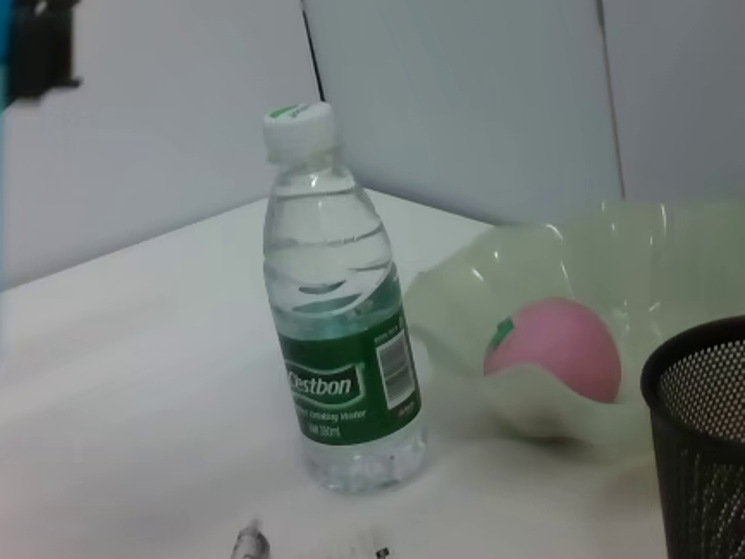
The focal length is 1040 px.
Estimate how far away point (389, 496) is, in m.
0.477
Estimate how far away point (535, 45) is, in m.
0.690
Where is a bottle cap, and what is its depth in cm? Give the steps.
Location: (298, 129)
Endpoints: (265, 141), (334, 125)
Span in pixels = sqrt((334 - 265)^2 + (141 - 125)^2) = 71 px
Physical span ≈ 3.0 cm
Distance = focal length * physical span / span in pixels = 1040 * 3.0 / 71 = 43.9 cm
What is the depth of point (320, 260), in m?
0.449
